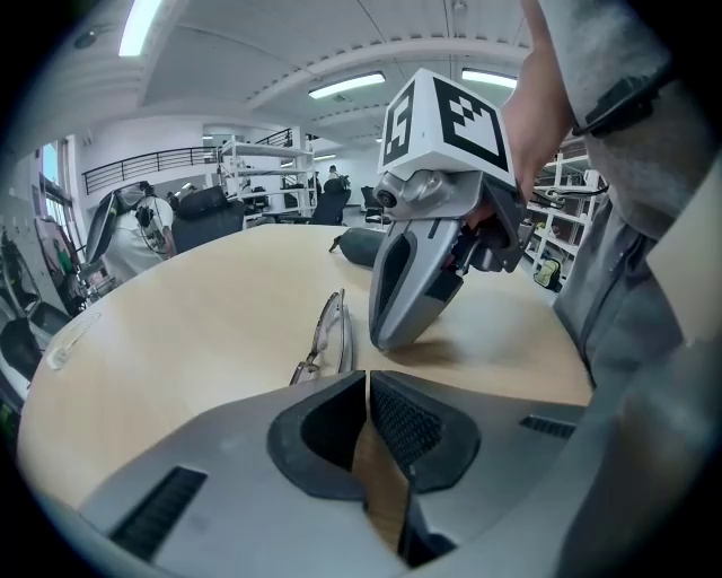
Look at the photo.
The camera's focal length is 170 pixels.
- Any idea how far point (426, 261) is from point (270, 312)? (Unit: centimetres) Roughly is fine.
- approximately 18 cm
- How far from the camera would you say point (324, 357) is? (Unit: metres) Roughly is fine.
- approximately 0.14 m
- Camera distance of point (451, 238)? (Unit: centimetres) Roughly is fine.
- approximately 9 cm
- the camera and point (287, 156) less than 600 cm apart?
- yes
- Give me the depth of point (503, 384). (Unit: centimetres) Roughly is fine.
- approximately 11 cm
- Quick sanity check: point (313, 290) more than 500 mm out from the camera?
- no
